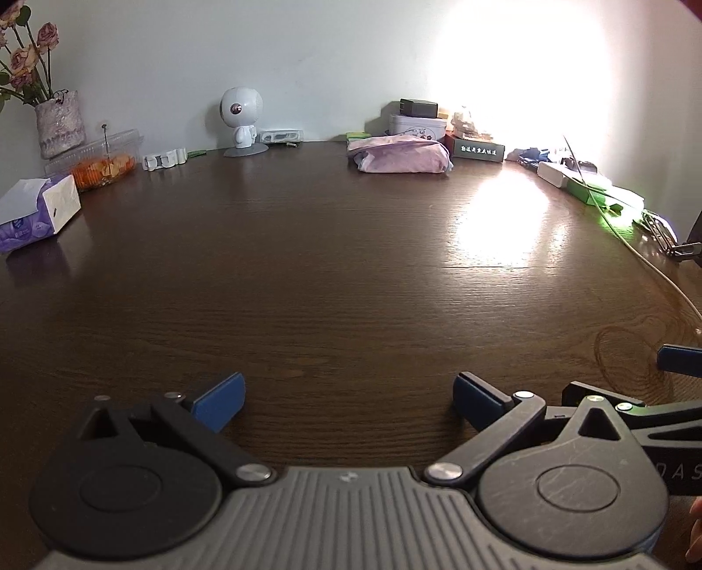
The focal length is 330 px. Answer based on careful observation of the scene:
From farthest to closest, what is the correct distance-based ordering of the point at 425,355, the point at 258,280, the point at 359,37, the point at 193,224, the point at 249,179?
1. the point at 359,37
2. the point at 249,179
3. the point at 193,224
4. the point at 258,280
5. the point at 425,355

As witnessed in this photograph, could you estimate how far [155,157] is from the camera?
0.511 metres

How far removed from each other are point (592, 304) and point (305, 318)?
22.1 cm

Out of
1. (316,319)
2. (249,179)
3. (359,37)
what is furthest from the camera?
(359,37)

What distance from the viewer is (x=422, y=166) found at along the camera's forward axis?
16.94 inches

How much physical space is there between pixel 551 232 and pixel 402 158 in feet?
0.745

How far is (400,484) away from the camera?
5.6 cm

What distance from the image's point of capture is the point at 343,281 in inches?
9.05

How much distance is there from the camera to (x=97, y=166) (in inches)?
18.80

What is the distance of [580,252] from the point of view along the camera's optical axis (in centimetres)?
27.6

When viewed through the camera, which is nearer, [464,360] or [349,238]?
[464,360]

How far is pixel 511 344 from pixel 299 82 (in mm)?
620

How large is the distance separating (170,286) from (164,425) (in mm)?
182

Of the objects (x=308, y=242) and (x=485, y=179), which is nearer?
(x=308, y=242)

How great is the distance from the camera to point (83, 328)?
0.185 metres

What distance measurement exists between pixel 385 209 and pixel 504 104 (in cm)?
48.5

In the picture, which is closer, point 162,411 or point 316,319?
point 162,411

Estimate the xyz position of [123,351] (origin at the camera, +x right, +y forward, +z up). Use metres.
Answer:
(-0.145, 0.171, -0.035)

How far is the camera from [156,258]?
0.257 m

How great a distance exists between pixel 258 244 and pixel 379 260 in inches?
4.09

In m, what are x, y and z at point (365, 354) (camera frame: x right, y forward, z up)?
(0.008, 0.176, -0.031)

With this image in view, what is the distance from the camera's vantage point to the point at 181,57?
483mm

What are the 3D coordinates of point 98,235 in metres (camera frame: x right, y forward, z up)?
(-0.307, 0.306, 0.075)
